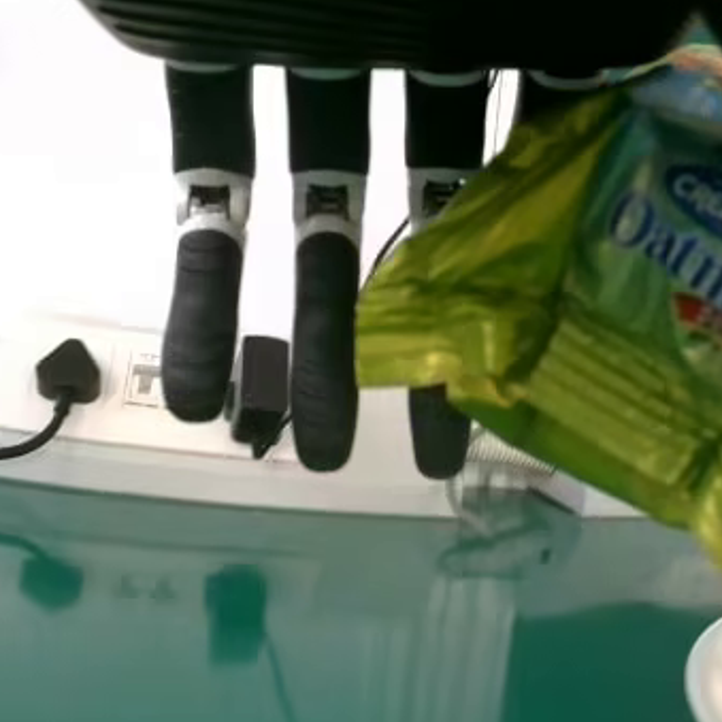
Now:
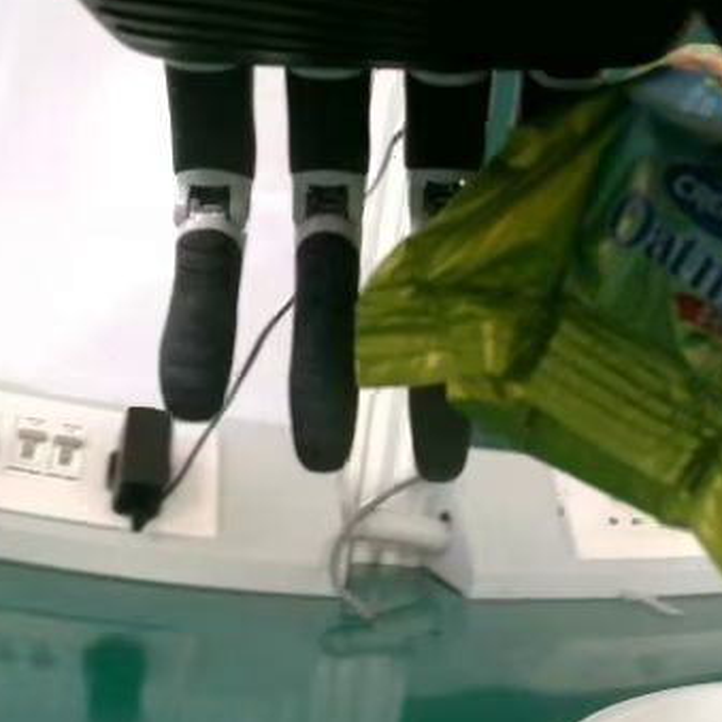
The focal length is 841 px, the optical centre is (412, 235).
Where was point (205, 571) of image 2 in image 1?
[321, 498]
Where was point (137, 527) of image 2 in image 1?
[258, 455]
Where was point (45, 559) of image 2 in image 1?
[163, 492]
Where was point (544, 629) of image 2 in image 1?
[652, 547]
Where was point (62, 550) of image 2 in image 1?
[180, 483]
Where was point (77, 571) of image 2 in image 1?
[195, 503]
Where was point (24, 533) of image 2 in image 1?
[142, 468]
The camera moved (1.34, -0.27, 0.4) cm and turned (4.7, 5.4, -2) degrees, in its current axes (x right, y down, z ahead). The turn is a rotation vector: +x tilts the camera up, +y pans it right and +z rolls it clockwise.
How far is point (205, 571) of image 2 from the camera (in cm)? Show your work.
In image 1: (321, 498)
Lens distortion: too large to triangulate
Estimated depth ~ 39.4 cm
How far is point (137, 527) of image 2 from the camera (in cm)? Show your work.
In image 1: (258, 455)
Lens distortion: too large to triangulate
Estimated depth ~ 38.4 cm
